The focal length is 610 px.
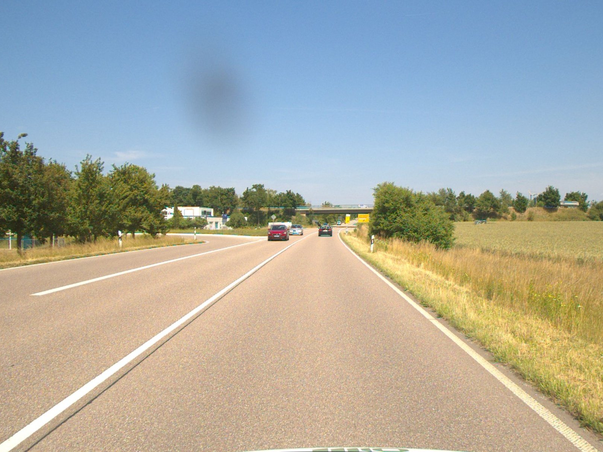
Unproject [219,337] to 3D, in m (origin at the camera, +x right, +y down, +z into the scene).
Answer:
(-1.08, 1.41, 8.16)

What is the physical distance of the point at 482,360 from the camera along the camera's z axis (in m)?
6.86

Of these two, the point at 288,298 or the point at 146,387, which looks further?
the point at 288,298

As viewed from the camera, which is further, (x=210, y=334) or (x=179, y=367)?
(x=210, y=334)

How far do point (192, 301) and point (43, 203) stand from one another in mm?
22655

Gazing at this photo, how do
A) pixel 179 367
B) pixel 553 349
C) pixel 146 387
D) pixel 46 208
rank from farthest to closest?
pixel 46 208
pixel 553 349
pixel 179 367
pixel 146 387

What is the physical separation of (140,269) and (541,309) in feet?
41.4

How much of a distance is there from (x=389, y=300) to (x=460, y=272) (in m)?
7.53

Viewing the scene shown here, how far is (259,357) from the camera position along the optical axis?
23.0ft

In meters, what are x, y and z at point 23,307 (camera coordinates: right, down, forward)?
(-4.91, 1.38, 11.01)

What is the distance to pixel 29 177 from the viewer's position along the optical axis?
3215cm

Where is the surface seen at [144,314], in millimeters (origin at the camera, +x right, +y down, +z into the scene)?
(-2590, 1400, 10192)

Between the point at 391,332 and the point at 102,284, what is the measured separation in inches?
355

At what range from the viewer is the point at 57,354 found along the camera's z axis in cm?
718

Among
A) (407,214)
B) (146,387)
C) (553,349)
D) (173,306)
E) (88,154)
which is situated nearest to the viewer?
(146,387)

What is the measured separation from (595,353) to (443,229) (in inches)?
1771

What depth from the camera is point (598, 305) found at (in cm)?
991

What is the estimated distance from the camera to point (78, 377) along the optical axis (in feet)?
20.1

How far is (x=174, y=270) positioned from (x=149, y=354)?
12.9m

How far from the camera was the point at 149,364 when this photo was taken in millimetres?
6702

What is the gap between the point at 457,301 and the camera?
11378 mm

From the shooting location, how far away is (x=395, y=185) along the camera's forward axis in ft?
182

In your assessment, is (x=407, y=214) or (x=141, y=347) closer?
(x=141, y=347)
